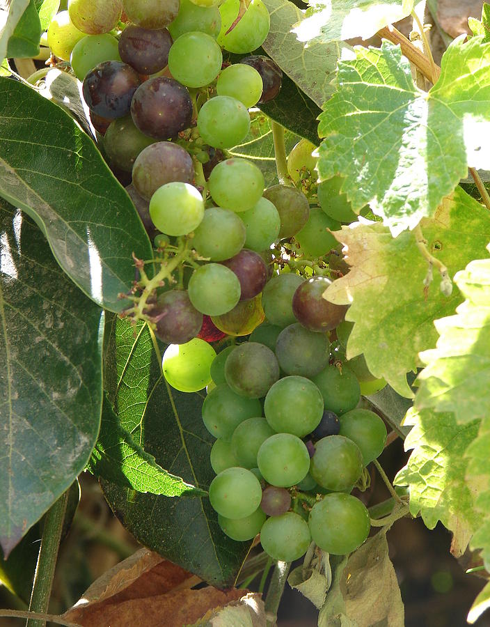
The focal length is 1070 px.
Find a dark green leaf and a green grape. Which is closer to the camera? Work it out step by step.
Dark green leaf: at (172, 453), depth ≈ 31.6 cm
Green grape: at (339, 524), depth ≈ 26.2 cm
Comparison: 26.2 < 31.6
Closer: green grape
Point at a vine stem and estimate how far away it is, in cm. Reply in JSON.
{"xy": [280, 153], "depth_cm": 31.0}
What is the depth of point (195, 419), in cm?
32.0
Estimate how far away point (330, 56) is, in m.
0.297
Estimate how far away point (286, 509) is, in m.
0.268
